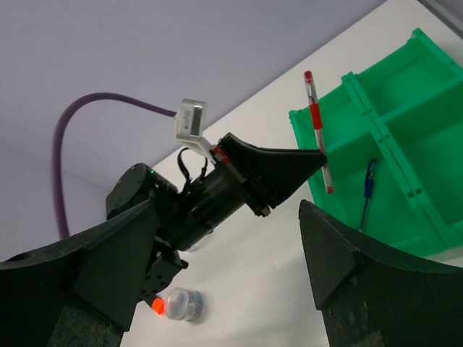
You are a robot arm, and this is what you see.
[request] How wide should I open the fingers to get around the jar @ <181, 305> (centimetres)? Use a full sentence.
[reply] To fit around the jar @ <181, 305>, the fingers should spread 7.5 centimetres.
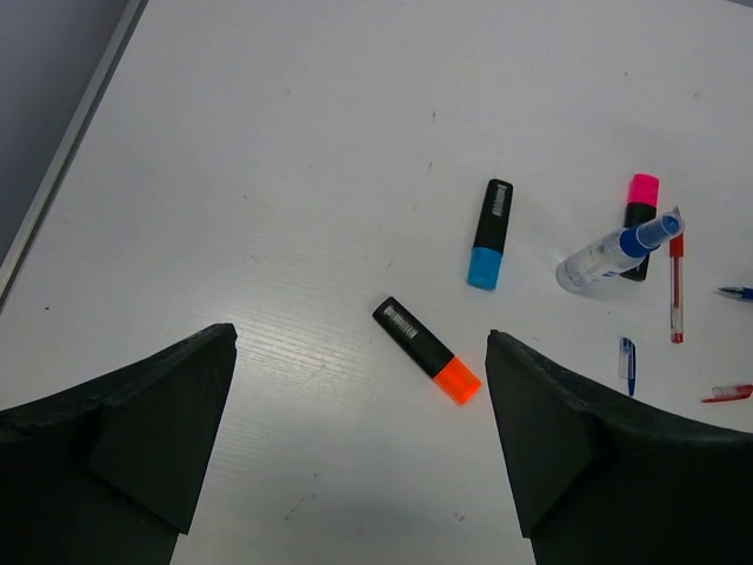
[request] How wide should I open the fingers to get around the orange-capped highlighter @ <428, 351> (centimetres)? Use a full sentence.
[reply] To fit around the orange-capped highlighter @ <428, 351>, the fingers should spread 2.6 centimetres.
